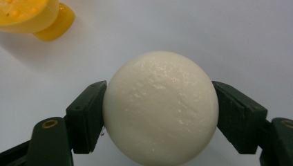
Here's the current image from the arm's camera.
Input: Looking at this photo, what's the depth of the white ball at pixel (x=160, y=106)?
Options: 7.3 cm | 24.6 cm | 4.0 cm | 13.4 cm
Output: 7.3 cm
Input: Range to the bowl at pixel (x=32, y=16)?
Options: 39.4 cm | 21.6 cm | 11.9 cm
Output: 11.9 cm
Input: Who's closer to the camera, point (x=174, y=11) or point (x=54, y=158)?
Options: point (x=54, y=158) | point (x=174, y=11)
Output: point (x=54, y=158)
